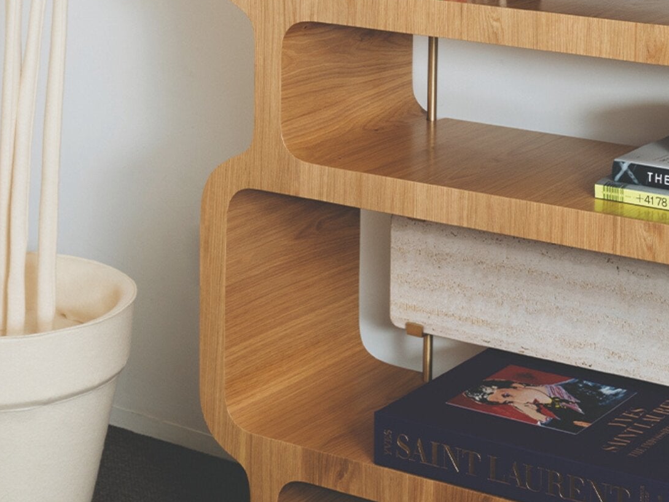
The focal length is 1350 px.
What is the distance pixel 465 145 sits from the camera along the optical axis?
5.65 feet

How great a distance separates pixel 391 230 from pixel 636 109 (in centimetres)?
40

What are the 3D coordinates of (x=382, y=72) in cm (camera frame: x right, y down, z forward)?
(6, -24, 182)

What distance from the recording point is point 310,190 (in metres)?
1.61

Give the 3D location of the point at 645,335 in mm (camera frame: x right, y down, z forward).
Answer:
(383, 104, 1668)

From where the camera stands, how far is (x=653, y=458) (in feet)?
4.84

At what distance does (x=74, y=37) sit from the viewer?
2.28m

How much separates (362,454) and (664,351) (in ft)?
1.28

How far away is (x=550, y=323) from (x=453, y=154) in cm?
26

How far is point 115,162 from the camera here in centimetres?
230

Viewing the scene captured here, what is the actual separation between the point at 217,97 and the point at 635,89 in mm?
715

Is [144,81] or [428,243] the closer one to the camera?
[428,243]

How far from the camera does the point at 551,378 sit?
1.73 metres

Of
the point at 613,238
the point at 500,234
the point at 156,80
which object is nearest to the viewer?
the point at 613,238

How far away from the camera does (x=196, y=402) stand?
2.30m

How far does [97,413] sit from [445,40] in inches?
27.1

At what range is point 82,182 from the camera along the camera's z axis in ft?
7.74

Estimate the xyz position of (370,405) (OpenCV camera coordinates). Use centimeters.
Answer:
(5, 21, 182)

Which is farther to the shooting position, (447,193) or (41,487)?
(41,487)

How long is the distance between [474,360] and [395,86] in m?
0.39

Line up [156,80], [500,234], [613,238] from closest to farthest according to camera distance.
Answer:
[613,238], [500,234], [156,80]

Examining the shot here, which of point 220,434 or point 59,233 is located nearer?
point 220,434

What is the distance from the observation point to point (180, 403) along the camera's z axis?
7.64ft
